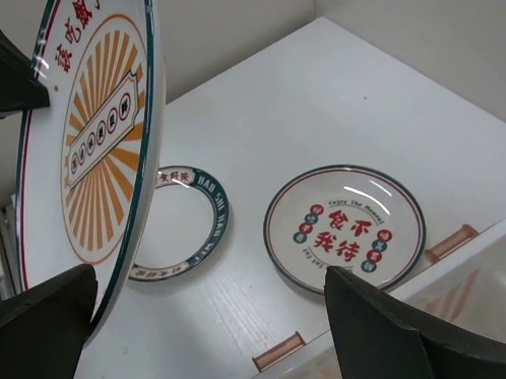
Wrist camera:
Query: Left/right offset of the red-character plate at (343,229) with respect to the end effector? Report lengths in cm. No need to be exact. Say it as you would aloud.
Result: Right sixteen centimetres
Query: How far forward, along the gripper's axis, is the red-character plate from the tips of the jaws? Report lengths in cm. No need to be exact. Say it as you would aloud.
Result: Twenty-five centimetres
